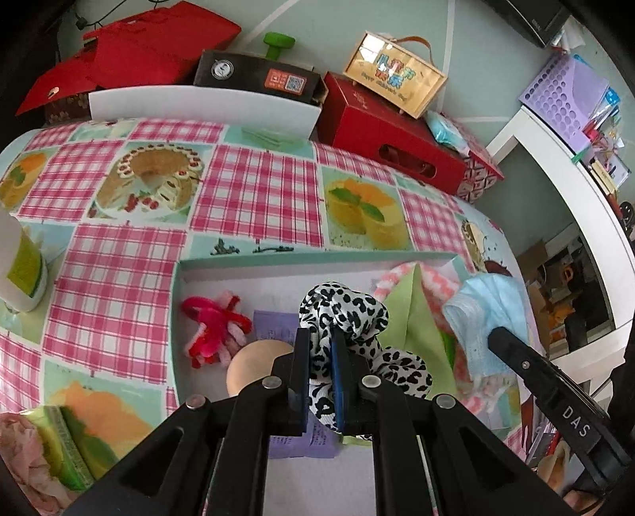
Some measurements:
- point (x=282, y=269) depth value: 7 in.
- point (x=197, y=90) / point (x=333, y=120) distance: 9 in.
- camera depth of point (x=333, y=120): 15 in.
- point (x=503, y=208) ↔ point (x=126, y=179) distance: 53 in.
